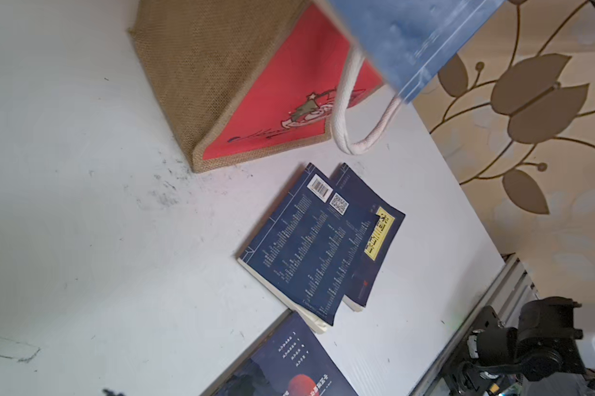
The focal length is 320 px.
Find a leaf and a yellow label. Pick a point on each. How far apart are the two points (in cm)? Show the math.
Leaf: pixel (522, 190), depth ≈ 67.7 cm
Yellow label: pixel (384, 224), depth ≈ 49.8 cm
Difference in the image plane ≈ 35.1 cm
Depth difference = 67.7 − 49.8 = 17.9 cm
Straight-line distance = √(difference in the image plane² + depth difference²) = √(35.1² + 17.9²) = 39.4 cm
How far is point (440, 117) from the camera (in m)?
0.753
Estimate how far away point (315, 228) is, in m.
0.421
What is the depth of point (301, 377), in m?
0.343
